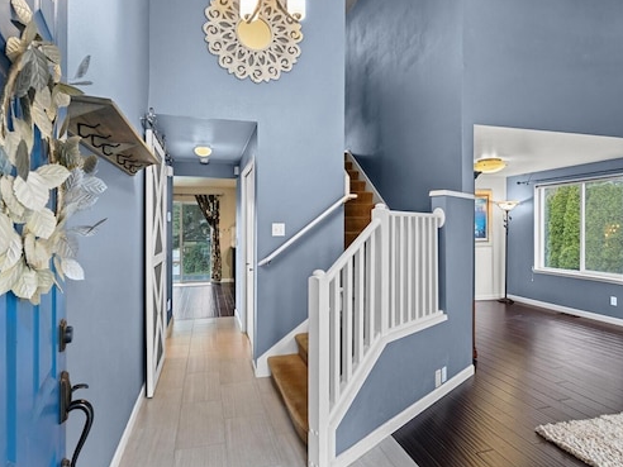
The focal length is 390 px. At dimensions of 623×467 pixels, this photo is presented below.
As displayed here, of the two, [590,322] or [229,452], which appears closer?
[229,452]

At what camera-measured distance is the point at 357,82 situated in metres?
6.03

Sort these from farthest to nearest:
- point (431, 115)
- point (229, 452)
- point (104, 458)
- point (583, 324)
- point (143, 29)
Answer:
1. point (583, 324)
2. point (431, 115)
3. point (143, 29)
4. point (229, 452)
5. point (104, 458)

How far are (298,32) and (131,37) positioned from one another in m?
1.61

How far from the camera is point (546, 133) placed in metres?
4.07

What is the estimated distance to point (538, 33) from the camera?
3.97 m

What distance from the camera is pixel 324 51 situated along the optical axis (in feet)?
12.3

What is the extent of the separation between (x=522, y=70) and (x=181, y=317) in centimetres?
547

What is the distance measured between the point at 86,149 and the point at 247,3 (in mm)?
1543

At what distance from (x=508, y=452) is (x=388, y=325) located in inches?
39.8

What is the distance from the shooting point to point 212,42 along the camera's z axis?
11.5 feet

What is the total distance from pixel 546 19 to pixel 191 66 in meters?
3.56

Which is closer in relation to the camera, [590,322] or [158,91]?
[158,91]

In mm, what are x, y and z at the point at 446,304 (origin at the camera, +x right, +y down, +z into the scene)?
(1105, 583, 3145)

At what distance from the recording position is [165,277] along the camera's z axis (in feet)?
13.8

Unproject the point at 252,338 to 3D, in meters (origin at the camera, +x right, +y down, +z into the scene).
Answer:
(-0.62, 1.11, 4.05)

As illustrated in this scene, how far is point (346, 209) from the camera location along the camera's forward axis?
16.7ft

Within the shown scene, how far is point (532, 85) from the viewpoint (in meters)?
3.95

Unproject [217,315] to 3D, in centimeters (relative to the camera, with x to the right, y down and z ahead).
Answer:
(-149, 131, 607)

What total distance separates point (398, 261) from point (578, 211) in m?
5.11

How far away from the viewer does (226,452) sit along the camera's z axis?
7.57ft

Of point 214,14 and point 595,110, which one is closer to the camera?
point 214,14

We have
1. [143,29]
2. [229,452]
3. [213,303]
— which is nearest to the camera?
[229,452]
